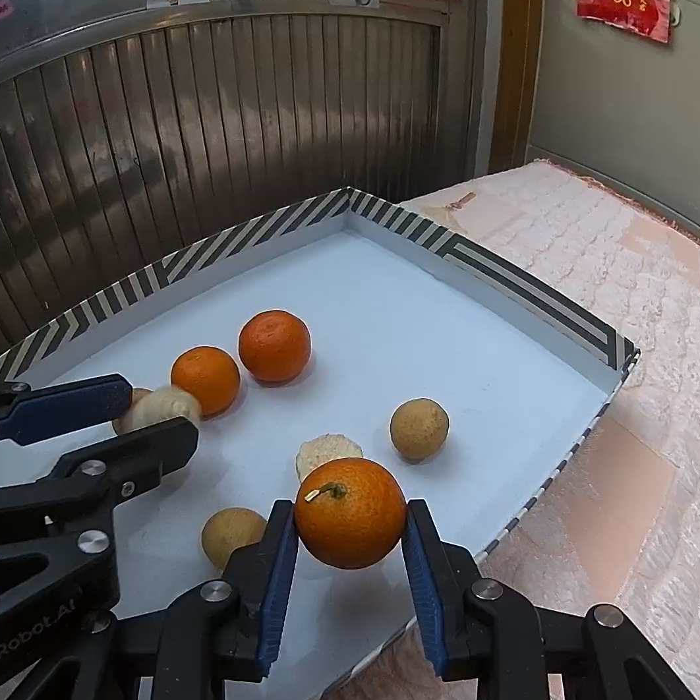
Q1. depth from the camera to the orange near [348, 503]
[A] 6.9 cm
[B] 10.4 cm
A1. [B] 10.4 cm

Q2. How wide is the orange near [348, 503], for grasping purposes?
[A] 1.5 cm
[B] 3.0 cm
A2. [B] 3.0 cm

